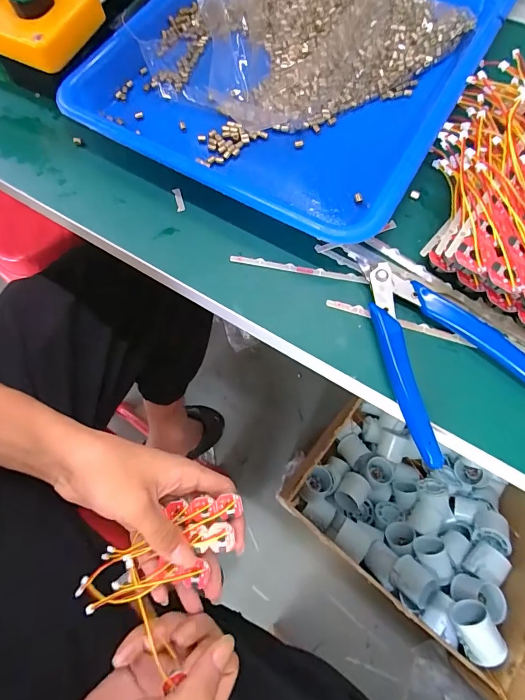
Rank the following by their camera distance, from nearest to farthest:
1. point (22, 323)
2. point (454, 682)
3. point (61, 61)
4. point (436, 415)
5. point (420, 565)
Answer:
point (436, 415)
point (61, 61)
point (22, 323)
point (420, 565)
point (454, 682)

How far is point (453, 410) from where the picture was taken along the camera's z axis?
0.22m

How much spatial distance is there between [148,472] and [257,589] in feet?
2.32

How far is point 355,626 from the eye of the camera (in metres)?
0.84

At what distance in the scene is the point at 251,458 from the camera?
0.91m

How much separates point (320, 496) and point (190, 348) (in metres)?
0.45

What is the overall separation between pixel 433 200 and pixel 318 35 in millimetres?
168

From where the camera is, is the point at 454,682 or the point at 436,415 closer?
the point at 436,415

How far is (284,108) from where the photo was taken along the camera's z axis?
0.887ft

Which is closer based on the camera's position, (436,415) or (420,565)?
(436,415)

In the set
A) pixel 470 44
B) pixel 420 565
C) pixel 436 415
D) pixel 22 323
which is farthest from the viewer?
pixel 420 565

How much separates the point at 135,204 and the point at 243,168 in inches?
3.10

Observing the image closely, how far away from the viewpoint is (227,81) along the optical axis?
0.879 ft

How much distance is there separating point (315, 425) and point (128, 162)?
734mm

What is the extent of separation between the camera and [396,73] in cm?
28.2

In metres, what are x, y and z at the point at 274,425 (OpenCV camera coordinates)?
(0.024, 0.166, 0.915)

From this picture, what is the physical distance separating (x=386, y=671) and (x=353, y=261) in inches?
35.08

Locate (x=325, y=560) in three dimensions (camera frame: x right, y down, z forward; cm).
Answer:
(12.5, 42.3, 85.6)

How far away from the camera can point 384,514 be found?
814 millimetres

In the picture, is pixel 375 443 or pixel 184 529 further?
pixel 375 443

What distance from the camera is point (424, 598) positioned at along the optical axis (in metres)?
0.67

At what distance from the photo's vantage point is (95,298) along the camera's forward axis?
0.40 m

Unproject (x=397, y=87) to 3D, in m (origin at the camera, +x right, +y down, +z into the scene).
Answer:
(0.102, -0.201, 0.283)
